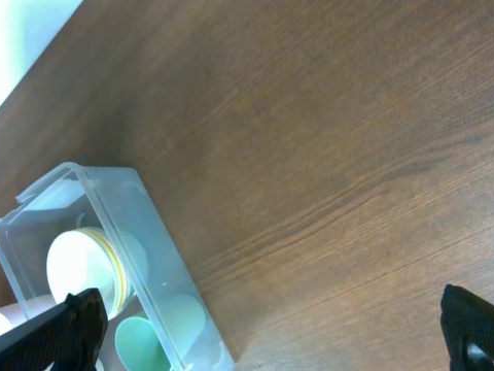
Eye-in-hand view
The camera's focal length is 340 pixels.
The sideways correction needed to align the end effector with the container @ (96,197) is 181mm left.
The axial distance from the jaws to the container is 242mm.
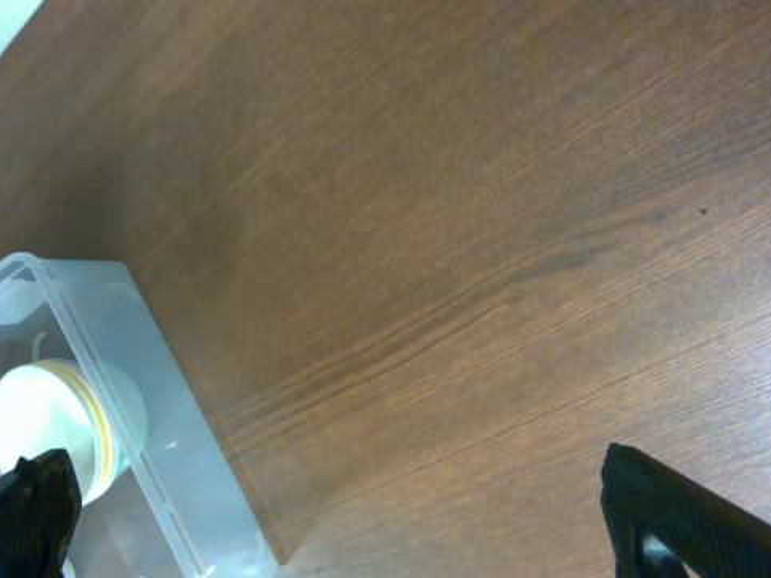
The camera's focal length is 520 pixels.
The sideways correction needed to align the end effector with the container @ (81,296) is 180mm left.
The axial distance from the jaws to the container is 266mm.
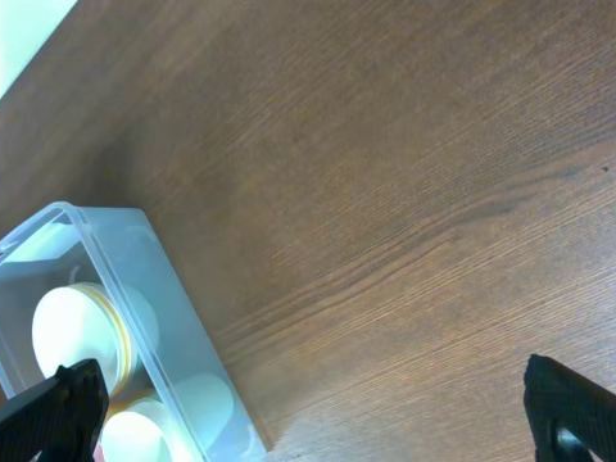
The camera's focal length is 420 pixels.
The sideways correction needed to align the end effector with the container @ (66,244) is 262mm left.
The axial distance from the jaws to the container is 328mm.
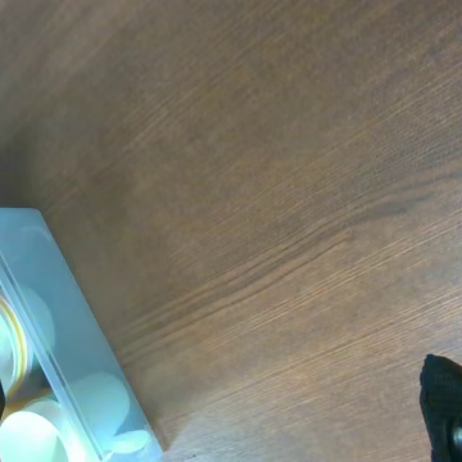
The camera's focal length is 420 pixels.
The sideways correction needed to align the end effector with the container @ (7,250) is 175mm left.
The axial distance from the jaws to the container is 255mm.
